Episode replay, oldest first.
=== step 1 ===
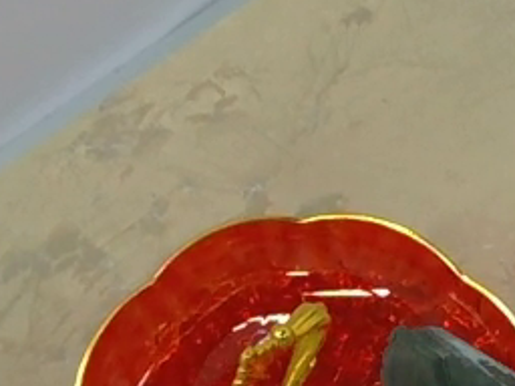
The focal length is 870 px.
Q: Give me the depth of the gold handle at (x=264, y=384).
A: 0.300 m
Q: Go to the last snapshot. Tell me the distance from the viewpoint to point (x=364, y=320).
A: 0.305 m
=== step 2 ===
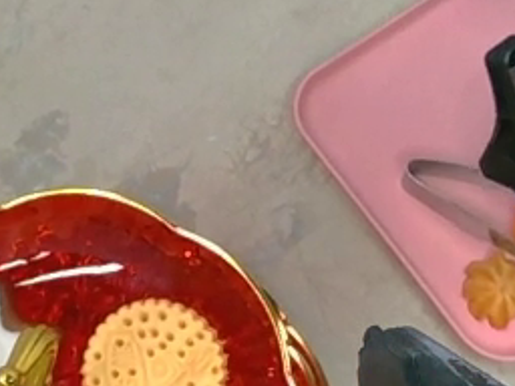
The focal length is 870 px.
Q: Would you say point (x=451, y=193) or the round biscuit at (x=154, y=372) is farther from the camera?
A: point (x=451, y=193)
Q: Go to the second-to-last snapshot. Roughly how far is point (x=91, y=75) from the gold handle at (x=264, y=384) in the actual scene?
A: 0.430 m
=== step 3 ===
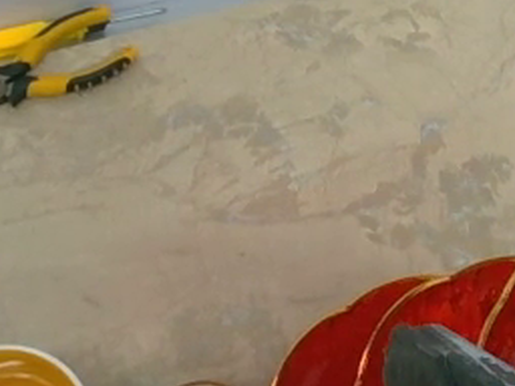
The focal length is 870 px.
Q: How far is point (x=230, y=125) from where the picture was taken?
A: 0.622 m
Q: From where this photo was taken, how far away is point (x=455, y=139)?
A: 0.646 m
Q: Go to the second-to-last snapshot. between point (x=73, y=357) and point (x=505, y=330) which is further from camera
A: point (x=505, y=330)
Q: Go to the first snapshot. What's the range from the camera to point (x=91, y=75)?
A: 0.677 m
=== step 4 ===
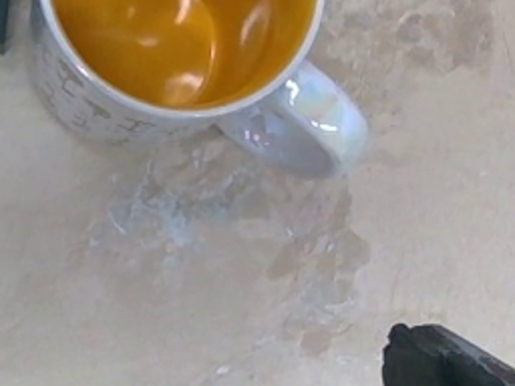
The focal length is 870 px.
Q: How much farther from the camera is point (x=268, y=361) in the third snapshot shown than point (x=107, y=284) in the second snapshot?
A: 0.268 m
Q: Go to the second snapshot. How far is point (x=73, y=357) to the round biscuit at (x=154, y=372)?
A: 0.029 m
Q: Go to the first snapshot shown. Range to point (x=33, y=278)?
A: 0.601 m
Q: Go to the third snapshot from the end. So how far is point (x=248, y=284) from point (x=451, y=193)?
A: 0.301 m
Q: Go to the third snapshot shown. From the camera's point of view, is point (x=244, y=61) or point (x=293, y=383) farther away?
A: point (x=244, y=61)
